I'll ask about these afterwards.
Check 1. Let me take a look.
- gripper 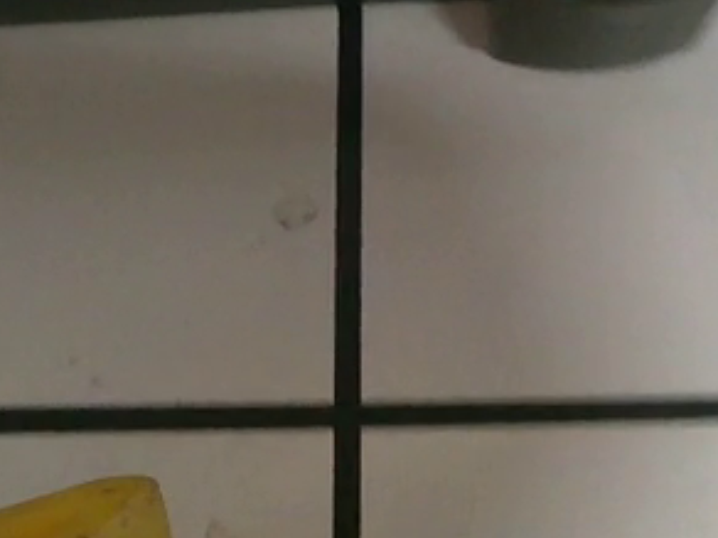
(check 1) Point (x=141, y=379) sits 14.8 cm from the camera.
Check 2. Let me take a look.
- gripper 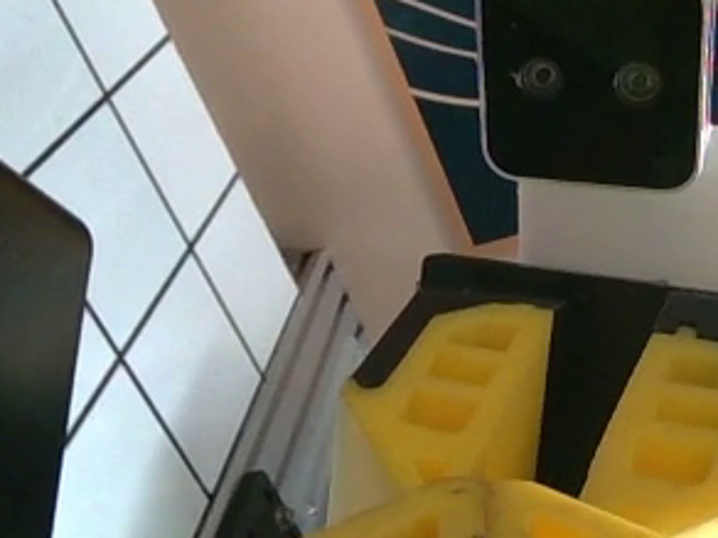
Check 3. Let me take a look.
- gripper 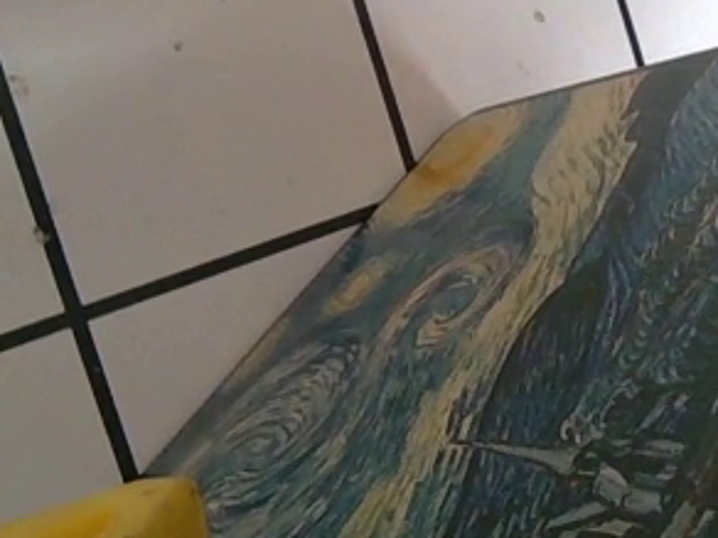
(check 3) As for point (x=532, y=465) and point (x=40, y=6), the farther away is point (x=40, y=6).
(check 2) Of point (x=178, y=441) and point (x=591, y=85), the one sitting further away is point (x=178, y=441).
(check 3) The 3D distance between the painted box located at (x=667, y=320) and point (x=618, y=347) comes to 0.8 cm.
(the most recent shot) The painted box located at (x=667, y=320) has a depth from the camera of 13.7 cm.
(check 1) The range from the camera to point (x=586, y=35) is 13.7 cm.
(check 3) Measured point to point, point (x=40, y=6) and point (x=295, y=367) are 10.7 cm apart.
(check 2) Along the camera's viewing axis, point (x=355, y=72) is 66.9 cm out.
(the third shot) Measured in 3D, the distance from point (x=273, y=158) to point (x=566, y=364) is 13.7 cm.
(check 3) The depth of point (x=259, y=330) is 26.0 cm.
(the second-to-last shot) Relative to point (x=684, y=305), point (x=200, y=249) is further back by 42.2 cm.
